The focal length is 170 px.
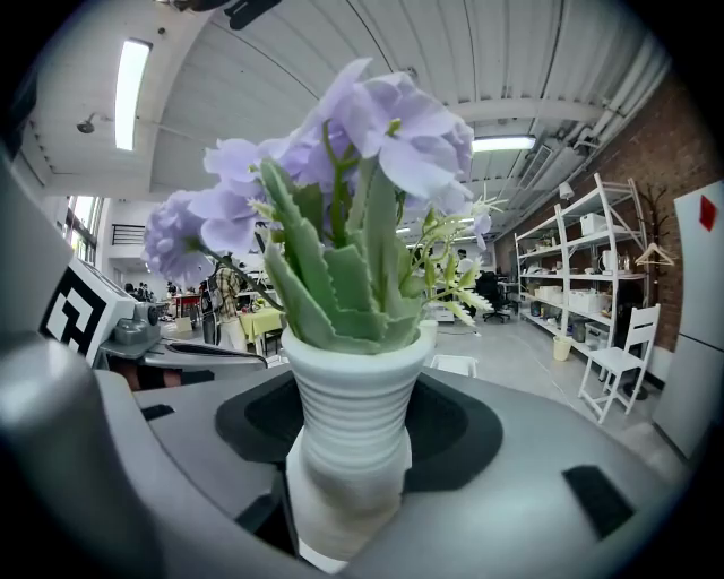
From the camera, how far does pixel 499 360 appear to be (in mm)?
1721

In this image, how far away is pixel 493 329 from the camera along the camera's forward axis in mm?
2713

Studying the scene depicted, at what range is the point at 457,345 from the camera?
2360mm

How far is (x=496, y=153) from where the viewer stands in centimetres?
174.3

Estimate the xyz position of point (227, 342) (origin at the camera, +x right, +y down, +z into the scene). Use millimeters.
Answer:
(-1634, 686, 1740)

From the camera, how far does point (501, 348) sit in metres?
1.970

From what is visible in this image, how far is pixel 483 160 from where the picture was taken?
1.964 metres

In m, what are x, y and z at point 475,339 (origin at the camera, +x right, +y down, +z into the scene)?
(1.883, 0.882, 2.446)

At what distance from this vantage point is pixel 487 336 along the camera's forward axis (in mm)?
2483

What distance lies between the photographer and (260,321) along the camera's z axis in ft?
5.856

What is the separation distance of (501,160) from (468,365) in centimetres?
322.6

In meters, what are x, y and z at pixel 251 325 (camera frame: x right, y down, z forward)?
(-1.239, 0.441, 1.727)

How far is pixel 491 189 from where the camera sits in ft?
8.569
